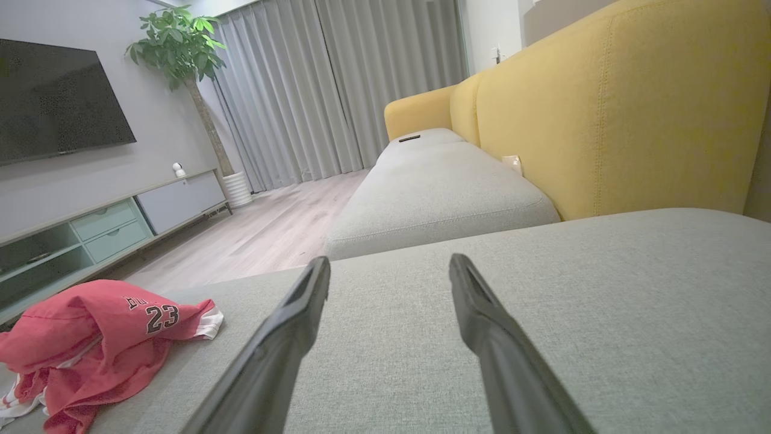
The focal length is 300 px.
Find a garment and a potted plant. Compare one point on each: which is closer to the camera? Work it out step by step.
Garment: at (91, 337), depth ≈ 28.8 cm
Potted plant: at (180, 47), depth ≈ 274.4 cm
Compare the depths: 28.8 < 274.4
Closer: garment
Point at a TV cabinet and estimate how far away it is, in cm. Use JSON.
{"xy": [103, 222], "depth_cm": 185.1}
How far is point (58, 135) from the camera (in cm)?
184.7
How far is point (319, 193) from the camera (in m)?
3.087
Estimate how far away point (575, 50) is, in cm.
53.7
